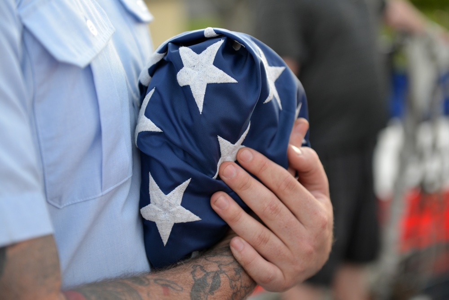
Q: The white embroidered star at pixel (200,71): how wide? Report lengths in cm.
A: 5.0 centimetres.
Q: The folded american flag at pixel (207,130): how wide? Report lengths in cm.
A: 13.0 centimetres.
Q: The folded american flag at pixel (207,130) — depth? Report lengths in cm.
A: 50.0 centimetres.
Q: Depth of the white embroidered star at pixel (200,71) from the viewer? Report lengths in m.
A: 0.504 metres.
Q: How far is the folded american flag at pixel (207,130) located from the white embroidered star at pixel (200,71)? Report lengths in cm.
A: 4.9 centimetres.
